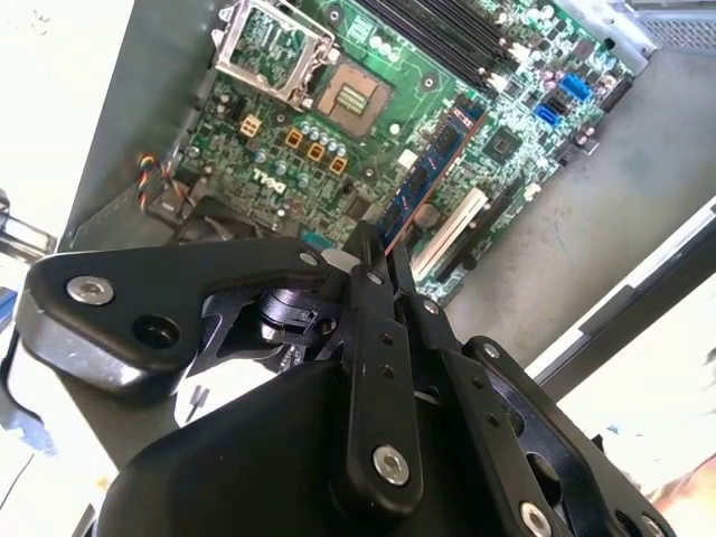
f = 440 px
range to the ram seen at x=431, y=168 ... 0.145 m
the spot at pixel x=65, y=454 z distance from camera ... 0.066 m
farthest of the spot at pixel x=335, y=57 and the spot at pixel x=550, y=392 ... the spot at pixel x=335, y=57
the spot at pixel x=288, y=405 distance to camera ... 0.074 m
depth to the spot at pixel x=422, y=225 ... 0.354 m
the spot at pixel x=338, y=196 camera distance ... 0.346 m
